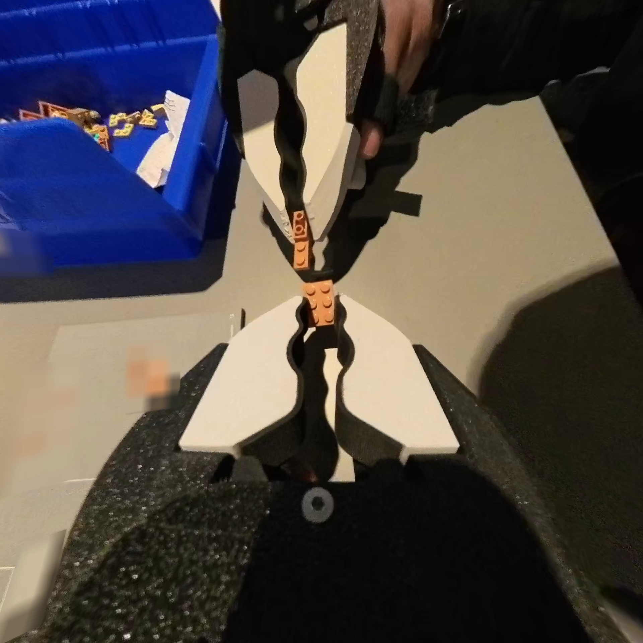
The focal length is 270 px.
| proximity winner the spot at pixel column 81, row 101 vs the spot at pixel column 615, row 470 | The spot at pixel column 615, row 470 |
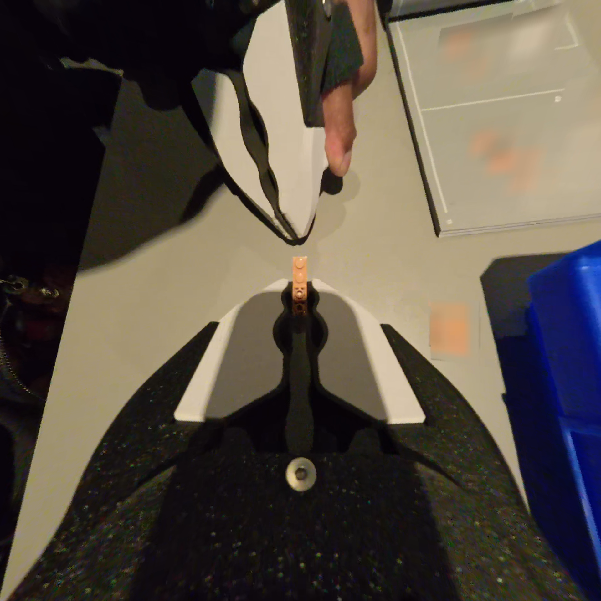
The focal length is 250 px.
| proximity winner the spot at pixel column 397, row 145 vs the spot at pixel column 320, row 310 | The spot at pixel column 320, row 310 |
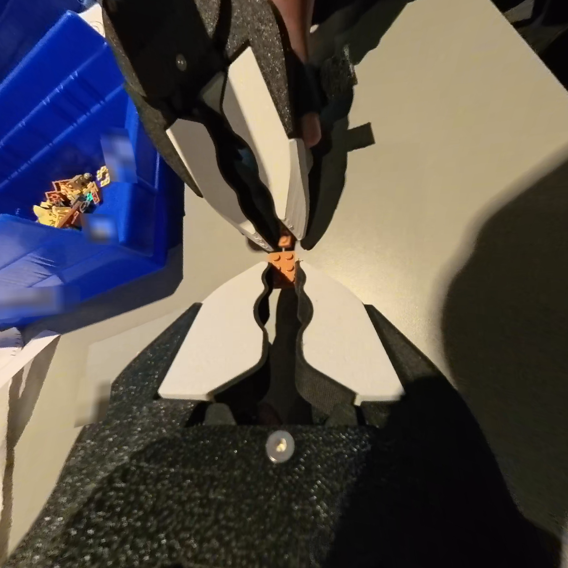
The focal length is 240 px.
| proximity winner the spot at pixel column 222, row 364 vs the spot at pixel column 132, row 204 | The spot at pixel column 222, row 364 |
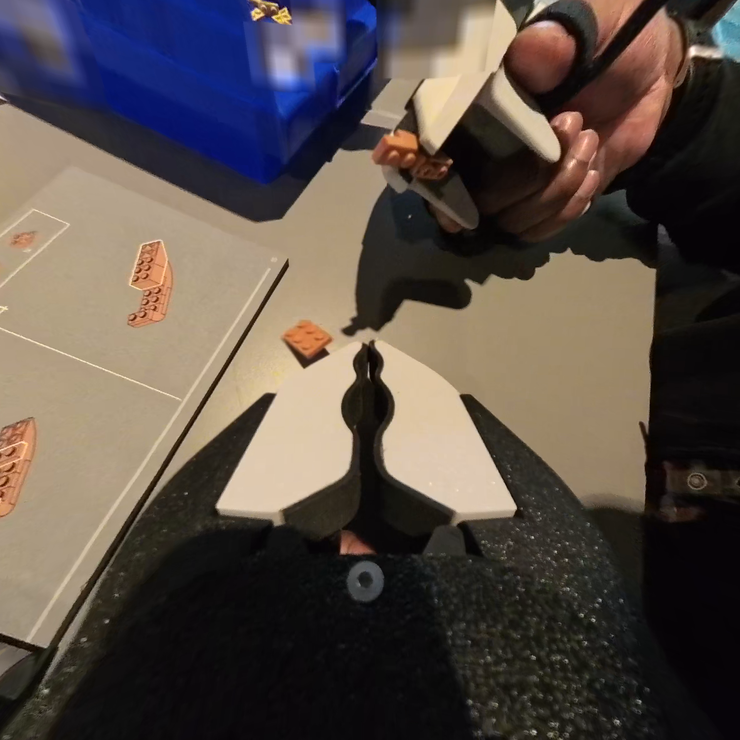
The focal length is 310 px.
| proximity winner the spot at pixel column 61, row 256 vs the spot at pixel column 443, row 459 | The spot at pixel column 443, row 459 |
